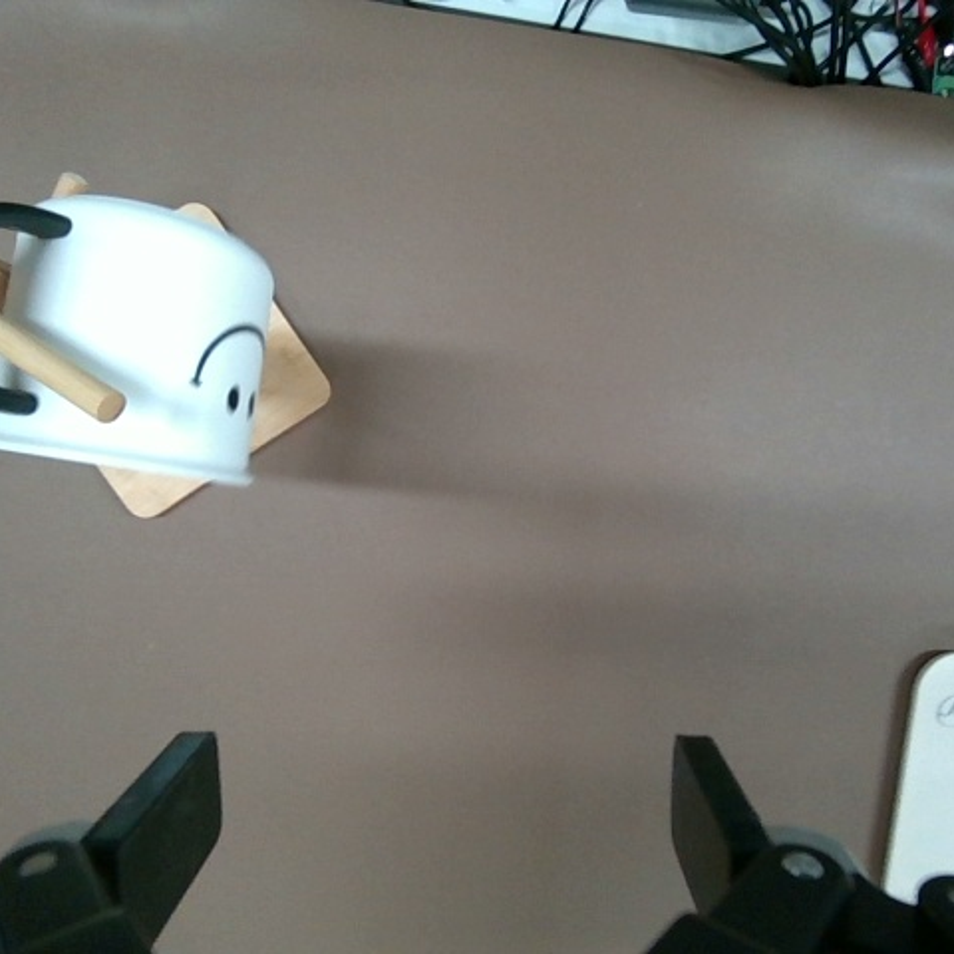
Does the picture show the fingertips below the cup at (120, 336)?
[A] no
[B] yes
[B]
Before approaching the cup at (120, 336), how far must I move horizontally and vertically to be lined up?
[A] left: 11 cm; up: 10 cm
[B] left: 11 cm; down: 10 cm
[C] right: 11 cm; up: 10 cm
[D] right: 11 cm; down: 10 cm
[A]
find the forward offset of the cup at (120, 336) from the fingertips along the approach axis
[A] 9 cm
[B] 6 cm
[A]
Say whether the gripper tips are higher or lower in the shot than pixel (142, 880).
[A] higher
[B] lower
[A]
